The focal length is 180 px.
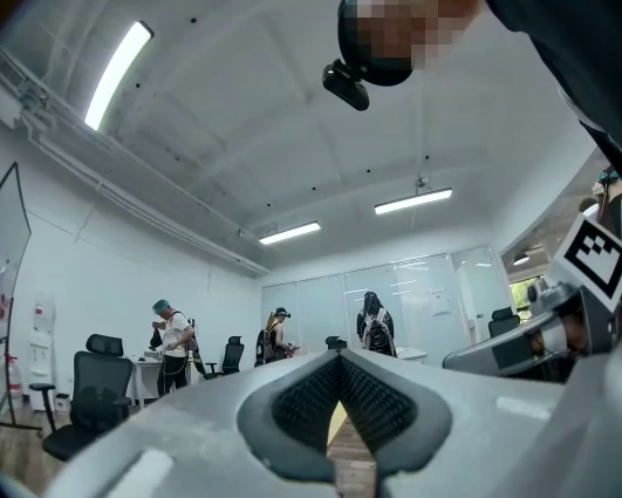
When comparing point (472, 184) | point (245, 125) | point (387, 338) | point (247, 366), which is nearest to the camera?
point (387, 338)

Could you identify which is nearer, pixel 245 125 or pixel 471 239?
pixel 245 125

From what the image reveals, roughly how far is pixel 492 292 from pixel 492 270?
40.4 cm

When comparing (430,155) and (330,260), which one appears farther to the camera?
(330,260)

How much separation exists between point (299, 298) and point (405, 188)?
9.733ft

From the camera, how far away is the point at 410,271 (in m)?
2.822

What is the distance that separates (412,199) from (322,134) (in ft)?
4.961

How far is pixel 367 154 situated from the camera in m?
2.421

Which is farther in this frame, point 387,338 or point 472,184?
point 472,184

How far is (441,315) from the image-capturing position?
2.316m

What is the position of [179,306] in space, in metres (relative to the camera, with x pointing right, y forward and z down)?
(-2.159, 2.503, 0.898)

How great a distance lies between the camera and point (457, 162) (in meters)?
2.133

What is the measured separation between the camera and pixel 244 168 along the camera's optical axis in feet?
8.709

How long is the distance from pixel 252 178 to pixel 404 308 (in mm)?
3379

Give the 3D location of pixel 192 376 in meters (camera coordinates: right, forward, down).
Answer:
(-1.949, 2.192, 1.985)

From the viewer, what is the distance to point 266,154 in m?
2.451

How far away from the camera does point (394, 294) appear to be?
2799 millimetres

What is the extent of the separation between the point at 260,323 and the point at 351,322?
6.899 ft

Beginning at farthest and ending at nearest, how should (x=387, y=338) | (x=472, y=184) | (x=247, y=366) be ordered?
(x=247, y=366) → (x=472, y=184) → (x=387, y=338)

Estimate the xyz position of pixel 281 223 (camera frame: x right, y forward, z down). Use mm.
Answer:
(-626, 3766, -550)

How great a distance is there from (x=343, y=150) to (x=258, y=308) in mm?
3692

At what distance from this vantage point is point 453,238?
2.649 metres

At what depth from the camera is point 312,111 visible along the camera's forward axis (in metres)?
1.907
